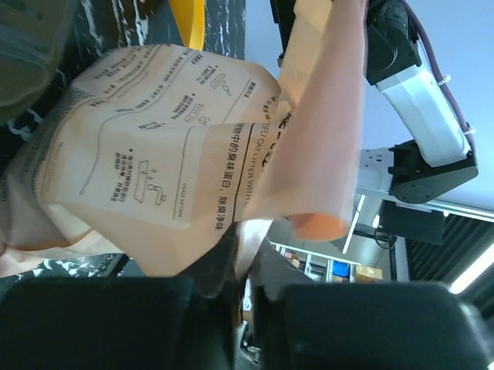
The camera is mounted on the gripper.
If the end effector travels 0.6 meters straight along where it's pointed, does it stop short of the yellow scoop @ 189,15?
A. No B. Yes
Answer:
A.
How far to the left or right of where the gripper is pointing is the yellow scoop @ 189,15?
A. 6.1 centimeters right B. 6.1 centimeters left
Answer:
B.
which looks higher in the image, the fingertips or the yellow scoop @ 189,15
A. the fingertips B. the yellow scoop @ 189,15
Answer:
B.
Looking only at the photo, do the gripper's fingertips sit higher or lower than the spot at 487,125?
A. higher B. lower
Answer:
B.
